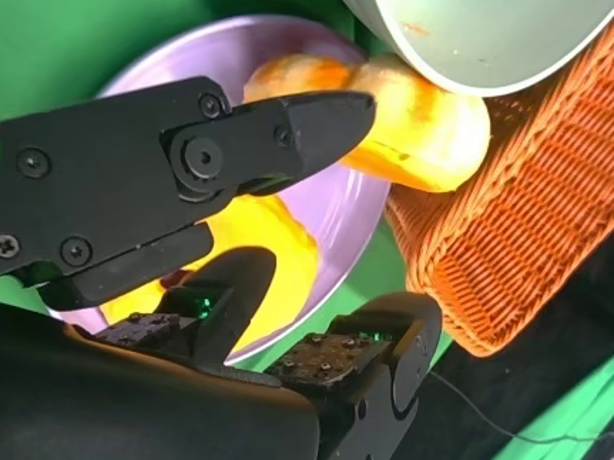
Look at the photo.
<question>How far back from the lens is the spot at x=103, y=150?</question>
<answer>7.5 centimetres</answer>
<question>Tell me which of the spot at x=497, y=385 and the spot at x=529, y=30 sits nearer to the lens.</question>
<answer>the spot at x=529, y=30</answer>
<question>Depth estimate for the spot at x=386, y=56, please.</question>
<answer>20.9 centimetres</answer>
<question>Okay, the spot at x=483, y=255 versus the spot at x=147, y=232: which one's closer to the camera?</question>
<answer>the spot at x=147, y=232</answer>
